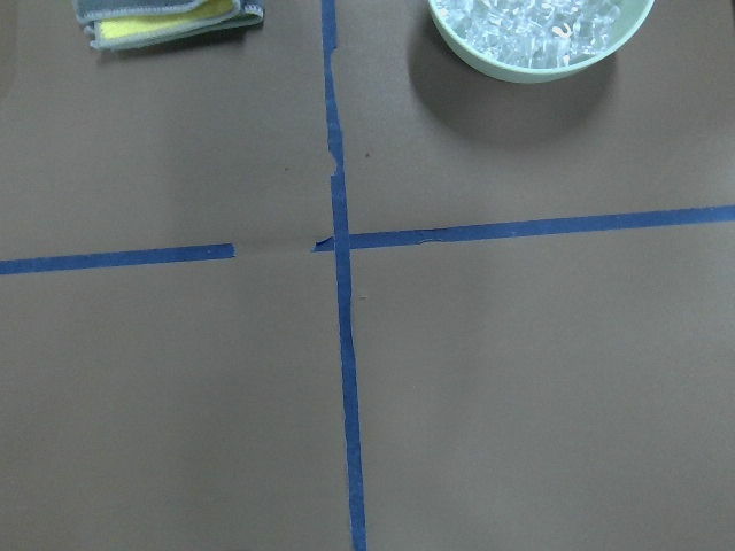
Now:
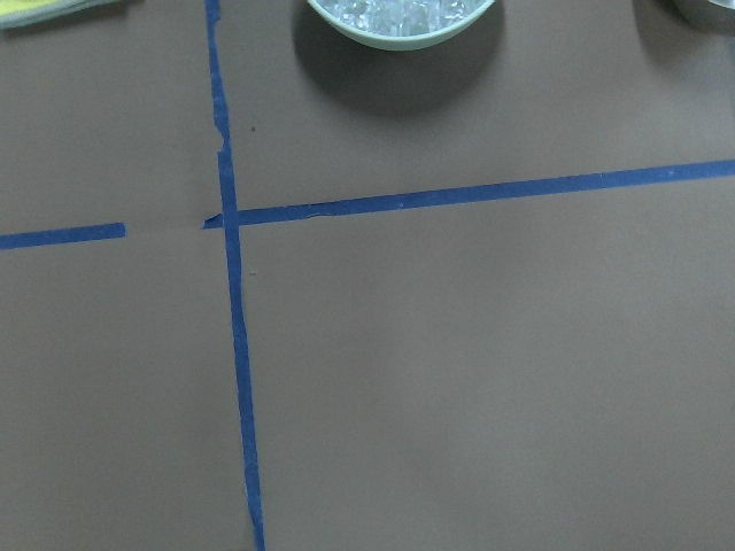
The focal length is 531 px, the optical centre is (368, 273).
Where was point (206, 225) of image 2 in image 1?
[317, 248]
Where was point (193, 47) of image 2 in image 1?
[309, 74]
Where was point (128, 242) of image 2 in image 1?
[237, 263]
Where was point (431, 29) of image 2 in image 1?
[560, 63]
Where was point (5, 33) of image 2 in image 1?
[121, 54]
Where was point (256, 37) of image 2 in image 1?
[372, 66]
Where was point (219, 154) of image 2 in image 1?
[333, 178]
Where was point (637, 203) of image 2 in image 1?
out of view
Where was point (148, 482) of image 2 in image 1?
[248, 509]
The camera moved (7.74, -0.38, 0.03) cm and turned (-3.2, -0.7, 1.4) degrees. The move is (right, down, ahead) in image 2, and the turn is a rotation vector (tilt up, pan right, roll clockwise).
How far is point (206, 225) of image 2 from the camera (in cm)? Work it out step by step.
In image 1: (317, 248)
Lens distortion: small
Corrected for the turn = (317, 248) rotated by (3.2, 0.7, -1.4) degrees = (322, 219)
Disparity in x = 322 − 206 = 116 px
Pixels from centre = 322 − 368 = -46 px
Depth = (focal length × move right − pixels from centre × move ahead) / disparity = (531 × 7.74 − (-46) × 0.03) / 116 = (4109.94 − (-1.38)) / 116 = 4111.32 / 116 = 35.4 cm
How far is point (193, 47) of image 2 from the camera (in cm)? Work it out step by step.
In image 1: (309, 74)
Lens distortion: small
Corrected for the turn = (309, 74) rotated by (3.2, 0.7, -1.4) degrees = (309, 41)
Disparity in x = 309 − 193 = 116 px
Pixels from centre = 309 − 368 = -59 px
Depth = (focal length × move right − pixels from centre × move ahead) / disparity = (531 × 7.74 − (-59) × 0.03) / 116 = (4109.94 − (-1.77)) / 116 = 4111.71 / 116 = 35.4 cm
